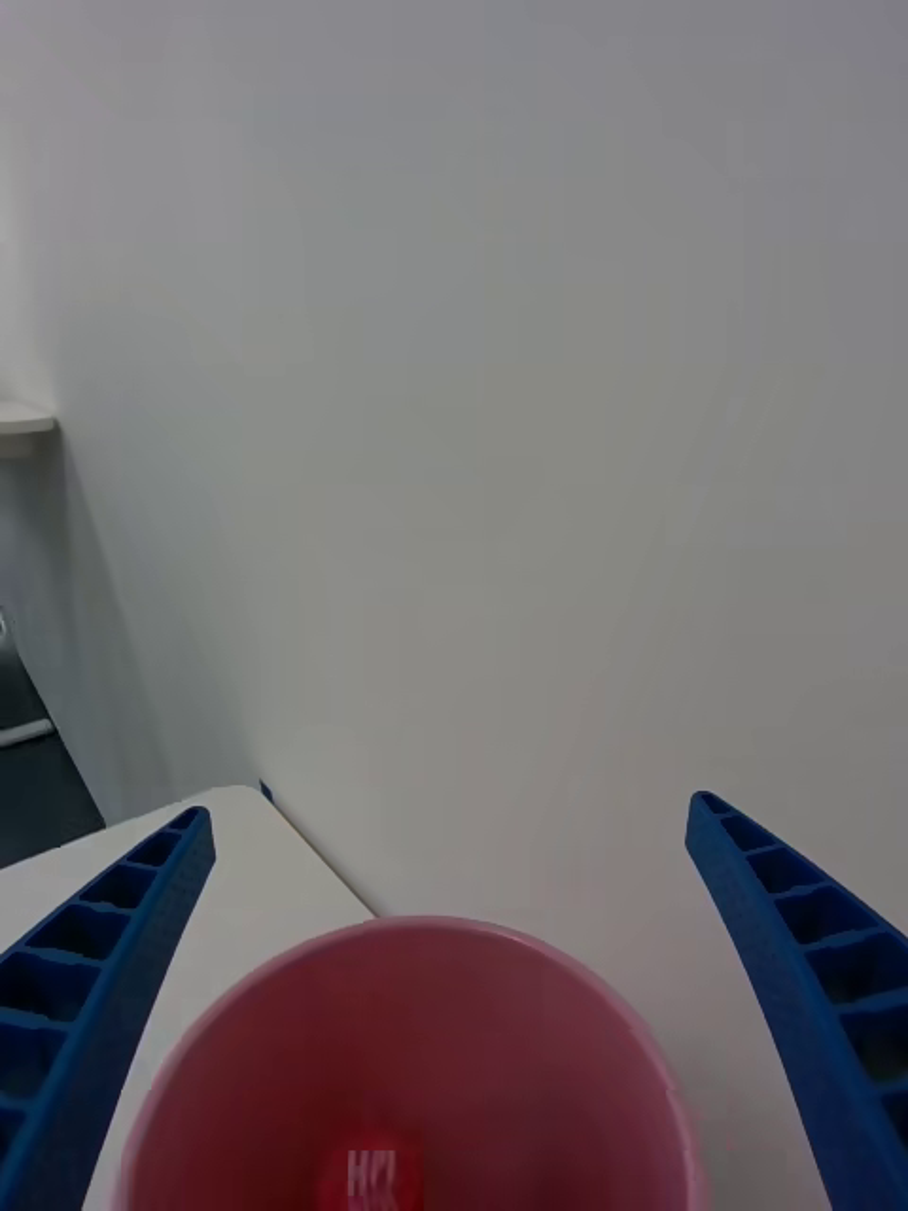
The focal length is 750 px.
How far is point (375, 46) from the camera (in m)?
0.39
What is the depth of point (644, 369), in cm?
30.8
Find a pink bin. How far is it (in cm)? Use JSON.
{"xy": [502, 1070], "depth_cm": 29.2}
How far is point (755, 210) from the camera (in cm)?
25.8
